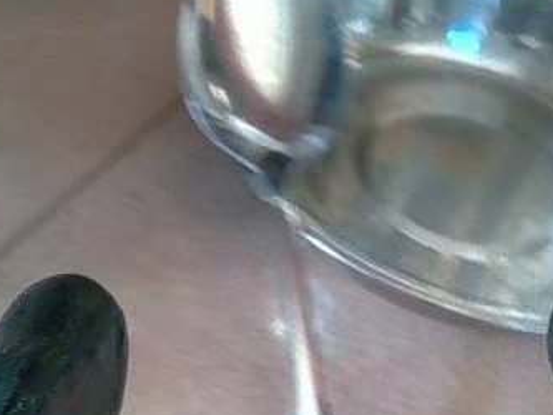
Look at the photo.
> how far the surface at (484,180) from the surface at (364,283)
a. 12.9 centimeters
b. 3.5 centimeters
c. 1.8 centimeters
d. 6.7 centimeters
d. 6.7 centimeters
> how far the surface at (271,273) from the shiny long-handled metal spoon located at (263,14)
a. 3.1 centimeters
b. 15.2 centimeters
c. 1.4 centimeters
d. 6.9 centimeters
d. 6.9 centimeters
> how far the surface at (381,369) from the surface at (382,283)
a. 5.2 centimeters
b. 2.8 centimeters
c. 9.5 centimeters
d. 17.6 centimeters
b. 2.8 centimeters
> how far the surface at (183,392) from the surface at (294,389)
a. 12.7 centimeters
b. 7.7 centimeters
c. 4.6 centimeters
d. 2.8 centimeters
d. 2.8 centimeters
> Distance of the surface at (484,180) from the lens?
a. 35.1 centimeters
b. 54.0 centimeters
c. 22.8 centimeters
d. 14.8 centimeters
c. 22.8 centimeters
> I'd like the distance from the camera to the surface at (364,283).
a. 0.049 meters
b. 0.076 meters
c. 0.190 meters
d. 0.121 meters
c. 0.190 meters
